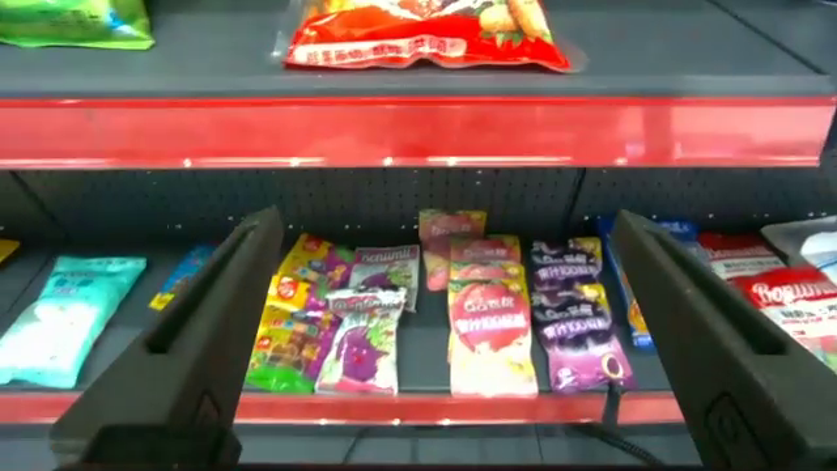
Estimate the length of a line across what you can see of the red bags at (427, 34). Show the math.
Actual span ≈ 15.8 cm
Edge pixels: (295, 32), (554, 36)
Apparent span = √((554 - 295)² + (36 - 32)²) = 259 px
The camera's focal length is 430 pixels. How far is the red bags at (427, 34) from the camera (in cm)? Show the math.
Distance from the camera = focal length · actual span / apparent span = 430 · 15.8 / 259 = 26.2 cm
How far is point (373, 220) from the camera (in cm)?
71.3
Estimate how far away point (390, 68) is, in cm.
26.3
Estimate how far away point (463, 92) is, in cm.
24.6
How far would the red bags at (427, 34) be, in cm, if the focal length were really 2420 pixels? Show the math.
Distance from the camera = focal length · actual span / apparent span = 2420 · 15.8 / 259 = 147.6 cm
